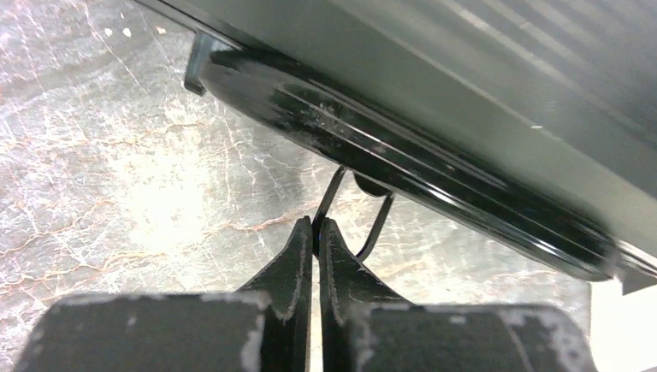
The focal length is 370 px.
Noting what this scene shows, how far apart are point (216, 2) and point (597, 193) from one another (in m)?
0.099

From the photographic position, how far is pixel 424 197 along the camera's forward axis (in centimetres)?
8.9

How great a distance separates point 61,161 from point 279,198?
9.6 centimetres

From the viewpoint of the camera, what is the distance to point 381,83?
7.8cm

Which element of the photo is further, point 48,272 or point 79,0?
point 48,272

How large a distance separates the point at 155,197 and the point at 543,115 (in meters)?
0.155

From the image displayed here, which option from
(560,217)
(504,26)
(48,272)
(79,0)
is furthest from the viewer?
(48,272)

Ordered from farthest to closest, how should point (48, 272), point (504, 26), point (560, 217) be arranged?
point (48, 272) > point (560, 217) > point (504, 26)

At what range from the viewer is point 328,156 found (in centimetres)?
8.4

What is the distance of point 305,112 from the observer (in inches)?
3.10

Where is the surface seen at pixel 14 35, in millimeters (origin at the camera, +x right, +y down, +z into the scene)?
(-125, -60, 143)

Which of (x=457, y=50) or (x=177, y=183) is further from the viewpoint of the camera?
(x=177, y=183)

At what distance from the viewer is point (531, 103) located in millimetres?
80

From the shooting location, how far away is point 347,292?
0.261 ft

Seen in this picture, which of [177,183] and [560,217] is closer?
[560,217]

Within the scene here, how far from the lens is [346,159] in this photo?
0.083 meters

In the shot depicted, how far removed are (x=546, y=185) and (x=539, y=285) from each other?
0.157 meters

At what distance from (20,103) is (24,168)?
0.027 m

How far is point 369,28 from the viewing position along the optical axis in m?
0.071

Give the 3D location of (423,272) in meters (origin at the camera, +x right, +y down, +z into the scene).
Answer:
(0.051, 0.047, 0.202)

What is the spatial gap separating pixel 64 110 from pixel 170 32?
0.184ft

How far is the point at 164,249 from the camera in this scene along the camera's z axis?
17.4cm

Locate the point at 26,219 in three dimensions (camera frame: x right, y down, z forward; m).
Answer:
(-0.134, 0.015, 0.160)
